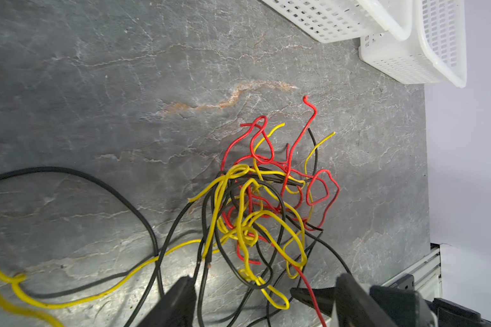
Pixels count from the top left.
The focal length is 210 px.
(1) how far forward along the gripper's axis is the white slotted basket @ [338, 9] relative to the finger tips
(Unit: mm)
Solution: 209 mm
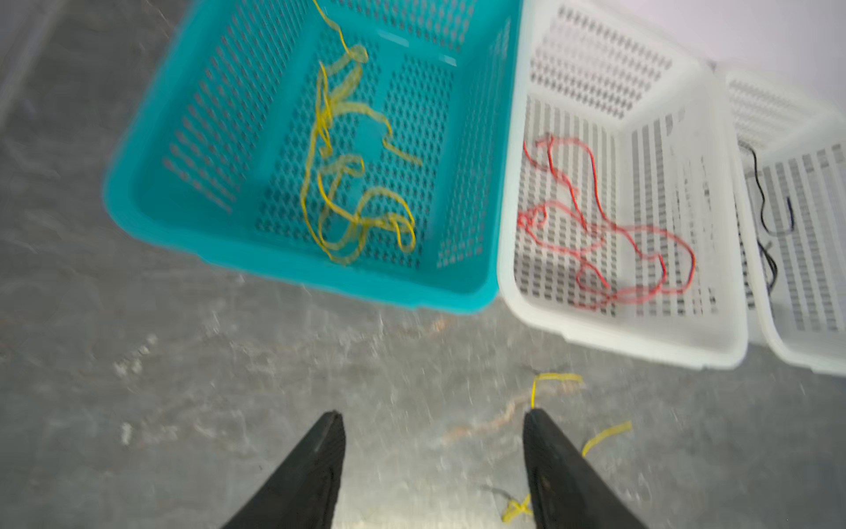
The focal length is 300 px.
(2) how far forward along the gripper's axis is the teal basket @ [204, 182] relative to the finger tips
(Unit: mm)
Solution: 179 mm
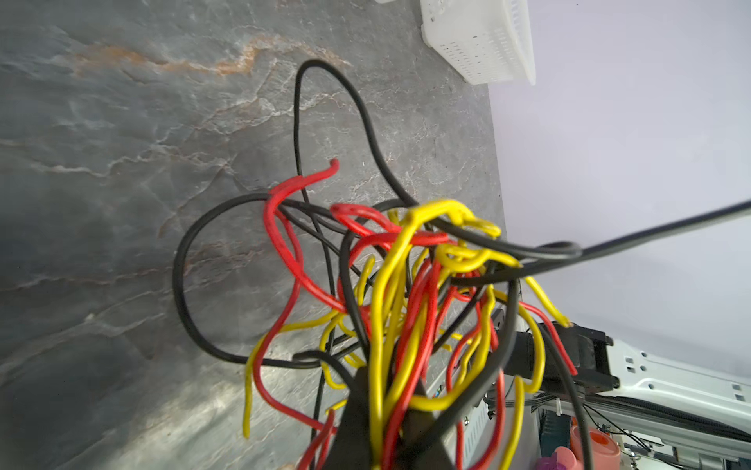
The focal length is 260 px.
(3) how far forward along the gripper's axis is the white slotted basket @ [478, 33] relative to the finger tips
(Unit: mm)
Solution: 318 mm
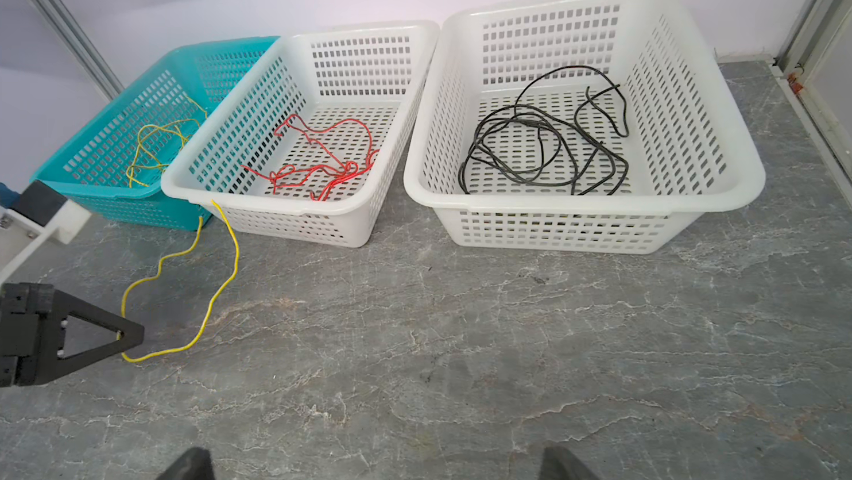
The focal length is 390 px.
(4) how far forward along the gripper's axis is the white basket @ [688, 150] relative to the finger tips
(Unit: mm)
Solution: 283 mm
